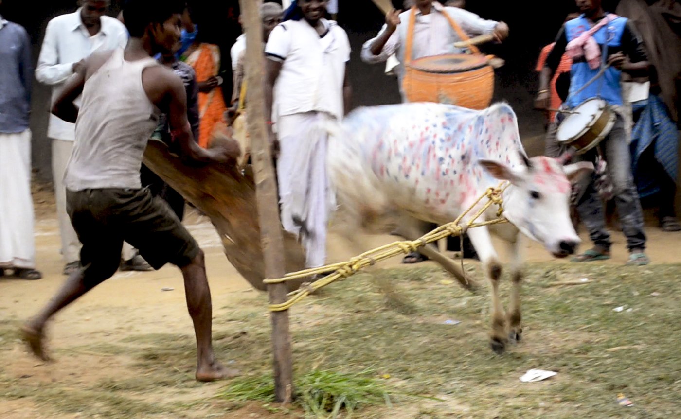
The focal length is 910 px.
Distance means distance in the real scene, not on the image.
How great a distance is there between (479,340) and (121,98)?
228cm

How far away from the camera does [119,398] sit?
406cm

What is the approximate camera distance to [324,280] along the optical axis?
408 centimetres

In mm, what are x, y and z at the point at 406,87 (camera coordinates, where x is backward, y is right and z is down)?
(-5895, 430, -789)

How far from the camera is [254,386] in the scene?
13.3ft

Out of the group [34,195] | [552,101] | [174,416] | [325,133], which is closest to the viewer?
[174,416]

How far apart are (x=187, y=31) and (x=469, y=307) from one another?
3.58 metres

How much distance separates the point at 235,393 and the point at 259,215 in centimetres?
80

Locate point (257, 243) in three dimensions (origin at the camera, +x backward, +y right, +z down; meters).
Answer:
(-5.28, -0.48, 0.20)

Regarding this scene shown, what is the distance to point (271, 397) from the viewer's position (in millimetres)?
3943

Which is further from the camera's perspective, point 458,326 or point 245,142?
point 245,142

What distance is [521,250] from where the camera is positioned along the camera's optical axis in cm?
505

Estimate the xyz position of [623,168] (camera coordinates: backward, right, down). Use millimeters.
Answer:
(-6625, 2059, -296)

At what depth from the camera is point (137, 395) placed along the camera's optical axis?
164 inches

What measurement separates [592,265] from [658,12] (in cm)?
308

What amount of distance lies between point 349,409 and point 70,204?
1.56m

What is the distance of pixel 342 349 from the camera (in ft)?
15.7

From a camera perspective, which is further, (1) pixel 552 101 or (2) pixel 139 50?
(1) pixel 552 101

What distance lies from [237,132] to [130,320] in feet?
6.60

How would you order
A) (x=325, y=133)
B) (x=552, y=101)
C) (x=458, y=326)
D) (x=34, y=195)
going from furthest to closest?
(x=34, y=195)
(x=552, y=101)
(x=325, y=133)
(x=458, y=326)

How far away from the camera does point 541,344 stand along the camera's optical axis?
15.7 ft

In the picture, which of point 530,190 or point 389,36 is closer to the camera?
point 530,190

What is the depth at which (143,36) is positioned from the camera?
4.00 m
